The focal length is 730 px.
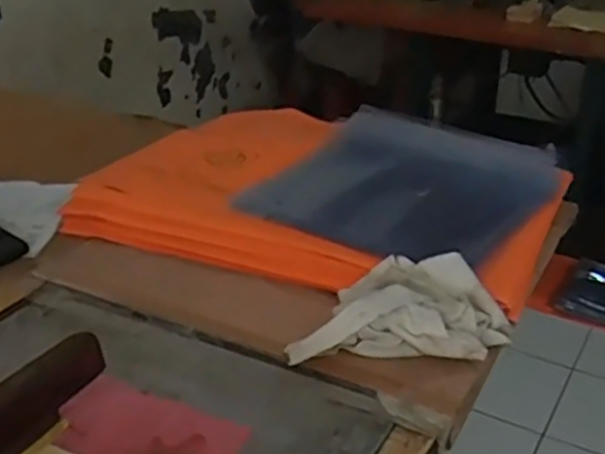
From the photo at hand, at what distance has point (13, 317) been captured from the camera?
73.7 centimetres

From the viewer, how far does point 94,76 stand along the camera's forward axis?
2402mm

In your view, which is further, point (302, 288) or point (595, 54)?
point (595, 54)

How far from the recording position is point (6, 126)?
1217mm

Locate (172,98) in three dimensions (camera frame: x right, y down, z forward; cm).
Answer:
(-47.1, -46.6, 276.7)

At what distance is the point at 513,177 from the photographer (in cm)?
90.6

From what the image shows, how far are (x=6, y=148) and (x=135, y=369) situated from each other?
0.694 m

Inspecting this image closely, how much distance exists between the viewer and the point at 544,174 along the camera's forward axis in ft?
2.996

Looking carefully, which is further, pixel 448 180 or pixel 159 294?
pixel 448 180

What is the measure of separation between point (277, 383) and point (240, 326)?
0.083 m

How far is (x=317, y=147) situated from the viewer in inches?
38.57

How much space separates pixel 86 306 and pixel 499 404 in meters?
1.420

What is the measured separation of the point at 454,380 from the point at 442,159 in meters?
0.375

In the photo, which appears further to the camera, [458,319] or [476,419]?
[476,419]

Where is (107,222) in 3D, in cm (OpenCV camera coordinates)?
(-22.1, -0.5, 85.7)

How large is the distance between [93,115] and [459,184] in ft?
2.116

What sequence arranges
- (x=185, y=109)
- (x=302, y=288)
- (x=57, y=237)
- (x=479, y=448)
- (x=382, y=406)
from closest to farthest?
(x=382, y=406) → (x=302, y=288) → (x=57, y=237) → (x=479, y=448) → (x=185, y=109)

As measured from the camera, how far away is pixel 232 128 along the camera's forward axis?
1066mm

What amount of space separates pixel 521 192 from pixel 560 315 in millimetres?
1556

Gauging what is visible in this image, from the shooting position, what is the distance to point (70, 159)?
123.8 cm

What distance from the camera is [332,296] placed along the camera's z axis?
2.411 feet

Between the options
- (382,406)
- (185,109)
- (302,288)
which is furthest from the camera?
(185,109)

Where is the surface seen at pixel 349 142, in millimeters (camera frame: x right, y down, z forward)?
(63, -111, 975)
